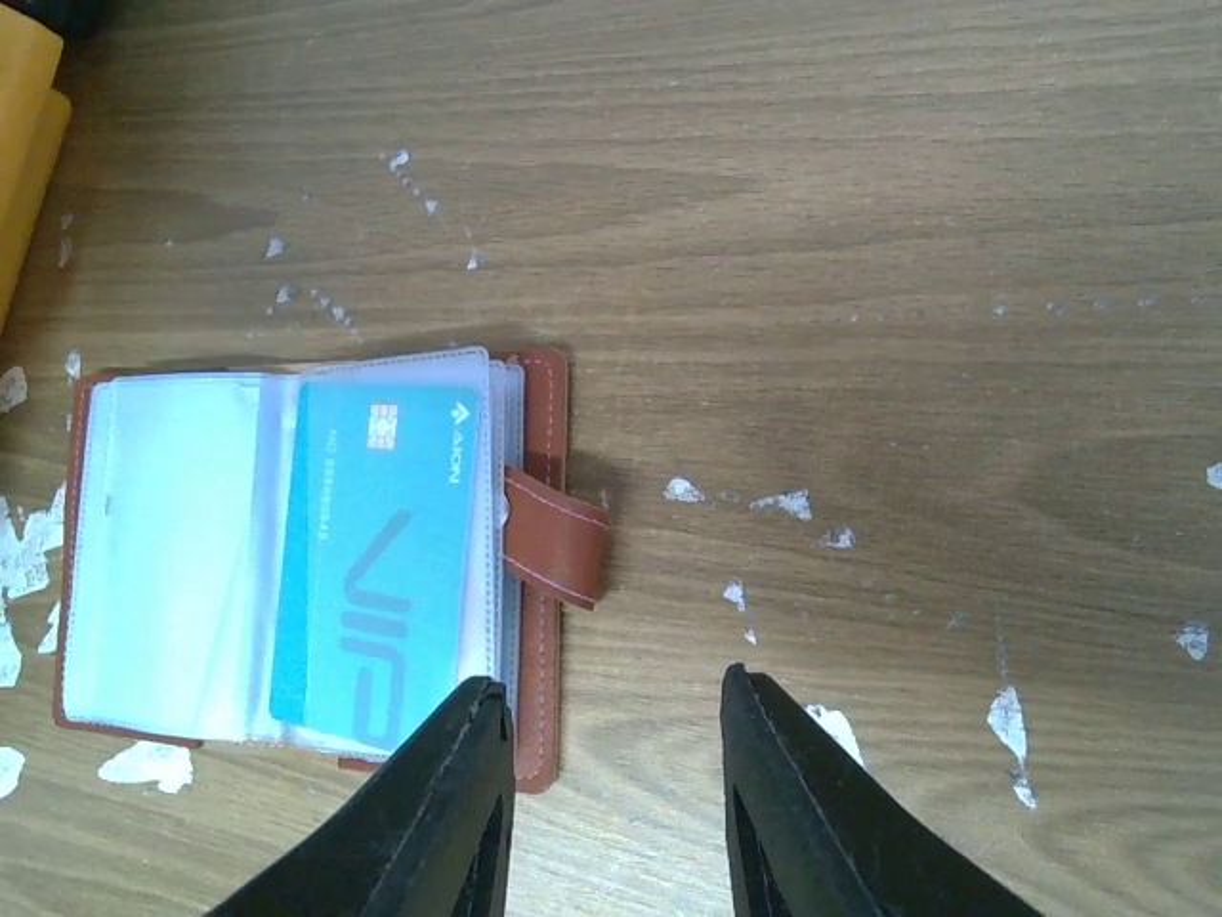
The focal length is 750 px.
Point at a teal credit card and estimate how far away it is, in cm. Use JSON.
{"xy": [384, 453], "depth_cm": 17.7}
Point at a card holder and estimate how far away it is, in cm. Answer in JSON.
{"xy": [554, 533], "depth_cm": 16.4}
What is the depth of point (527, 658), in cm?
17.1
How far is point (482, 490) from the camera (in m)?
0.168
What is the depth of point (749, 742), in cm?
8.4
